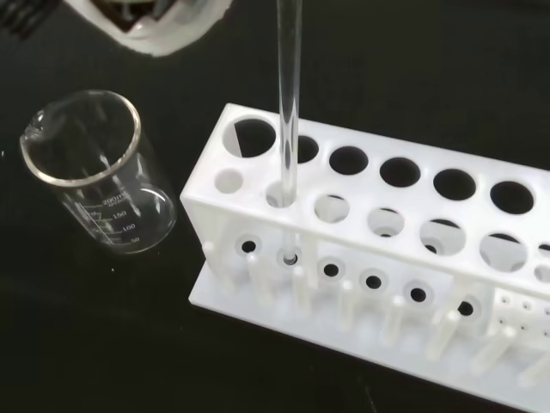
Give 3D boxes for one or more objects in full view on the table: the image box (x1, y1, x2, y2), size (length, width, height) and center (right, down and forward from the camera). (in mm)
- glass beaker: [20, 90, 177, 254]; [71, 65, 95]; [-107, -18, 345] mm

